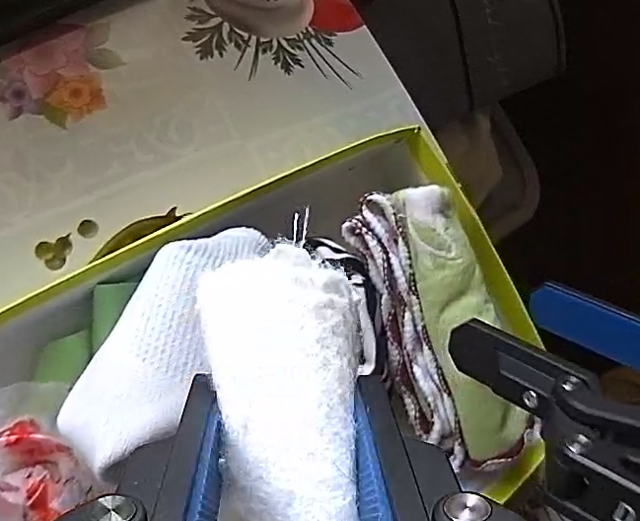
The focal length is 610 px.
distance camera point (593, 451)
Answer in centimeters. Close to 13 cm.
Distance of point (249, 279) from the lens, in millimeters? 137 mm, roughly.
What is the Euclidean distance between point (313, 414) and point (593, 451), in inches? Just about 3 in.
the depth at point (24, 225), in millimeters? Its depth is about 204 mm.
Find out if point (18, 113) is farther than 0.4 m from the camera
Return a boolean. false
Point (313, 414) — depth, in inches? 4 in.
